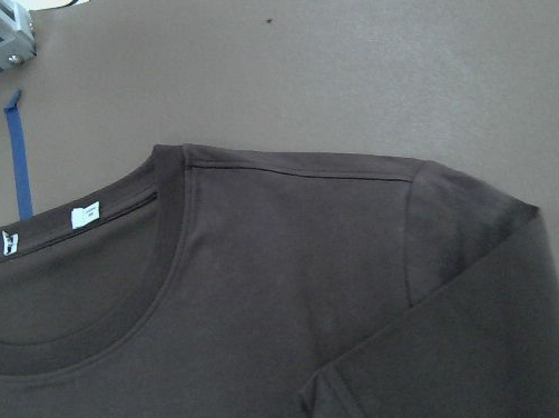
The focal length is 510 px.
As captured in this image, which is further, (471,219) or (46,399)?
(46,399)

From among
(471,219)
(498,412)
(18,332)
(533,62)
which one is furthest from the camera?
(18,332)

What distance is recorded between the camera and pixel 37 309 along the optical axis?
0.301m

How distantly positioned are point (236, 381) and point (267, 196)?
0.331ft

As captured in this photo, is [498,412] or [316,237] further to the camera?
[316,237]

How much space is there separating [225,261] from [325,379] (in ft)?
0.267

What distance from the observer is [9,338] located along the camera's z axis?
0.300 metres

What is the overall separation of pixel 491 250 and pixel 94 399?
22.1 centimetres

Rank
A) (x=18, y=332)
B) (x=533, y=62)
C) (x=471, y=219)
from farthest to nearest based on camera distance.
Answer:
(x=18, y=332) > (x=533, y=62) > (x=471, y=219)

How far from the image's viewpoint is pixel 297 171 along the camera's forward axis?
290mm

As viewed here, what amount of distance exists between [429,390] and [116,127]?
0.780ft

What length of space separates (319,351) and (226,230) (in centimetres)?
8.3

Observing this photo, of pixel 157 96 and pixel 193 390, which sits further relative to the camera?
pixel 157 96

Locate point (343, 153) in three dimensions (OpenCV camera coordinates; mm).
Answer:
(35, -31, 288)

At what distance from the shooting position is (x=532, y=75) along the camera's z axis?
277mm

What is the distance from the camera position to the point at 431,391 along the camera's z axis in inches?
9.50

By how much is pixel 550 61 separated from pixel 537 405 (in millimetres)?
173

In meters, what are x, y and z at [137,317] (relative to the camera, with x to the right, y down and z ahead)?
(-0.080, 0.061, 0.285)

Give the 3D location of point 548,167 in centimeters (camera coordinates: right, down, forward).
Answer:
(13.3, -2.1, 26.2)

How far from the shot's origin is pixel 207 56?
328mm

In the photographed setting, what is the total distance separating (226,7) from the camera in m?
0.335

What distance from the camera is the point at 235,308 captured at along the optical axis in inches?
10.81

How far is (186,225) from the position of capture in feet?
0.967
